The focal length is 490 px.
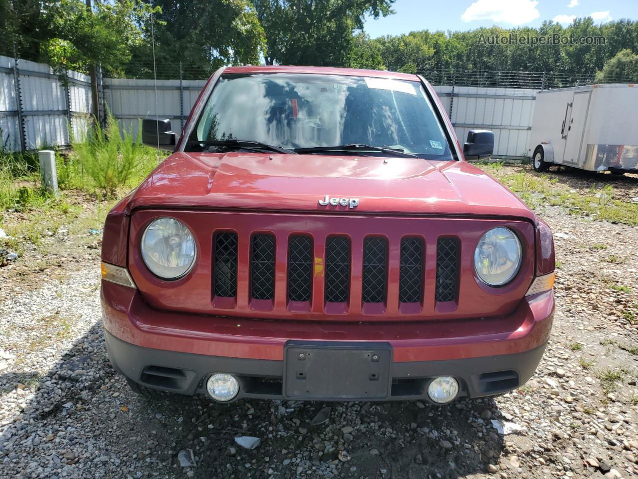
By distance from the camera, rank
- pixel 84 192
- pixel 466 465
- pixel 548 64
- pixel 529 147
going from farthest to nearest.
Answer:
pixel 548 64 > pixel 529 147 > pixel 84 192 > pixel 466 465

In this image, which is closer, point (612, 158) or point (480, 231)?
point (480, 231)

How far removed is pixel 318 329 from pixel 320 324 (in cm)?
3

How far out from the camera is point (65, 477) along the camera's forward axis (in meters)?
2.11

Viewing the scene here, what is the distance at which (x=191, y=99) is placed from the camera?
17189 mm

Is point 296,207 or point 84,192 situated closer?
point 296,207

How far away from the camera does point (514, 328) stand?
2017 mm

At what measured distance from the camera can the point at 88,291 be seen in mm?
4295

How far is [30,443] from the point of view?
2314 millimetres

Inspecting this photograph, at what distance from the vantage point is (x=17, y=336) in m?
3.43

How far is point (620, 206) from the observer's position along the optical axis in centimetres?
937

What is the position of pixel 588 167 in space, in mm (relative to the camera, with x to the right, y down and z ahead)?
(7014, -1863, 12641)

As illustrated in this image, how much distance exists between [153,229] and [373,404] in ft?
5.24

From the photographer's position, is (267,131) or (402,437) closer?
(402,437)

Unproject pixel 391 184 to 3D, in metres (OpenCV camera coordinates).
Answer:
(0.33, -0.25, 2.18)

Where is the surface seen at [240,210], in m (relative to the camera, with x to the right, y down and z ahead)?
(-0.31, -0.12, 1.94)

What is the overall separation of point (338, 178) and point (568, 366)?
2.29 m

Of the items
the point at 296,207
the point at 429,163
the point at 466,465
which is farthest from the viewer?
the point at 429,163

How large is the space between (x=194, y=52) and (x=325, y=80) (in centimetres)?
2478

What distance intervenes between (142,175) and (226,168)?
23.1 ft

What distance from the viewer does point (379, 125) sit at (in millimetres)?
3081

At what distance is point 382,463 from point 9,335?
9.11 ft

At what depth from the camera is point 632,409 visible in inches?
112
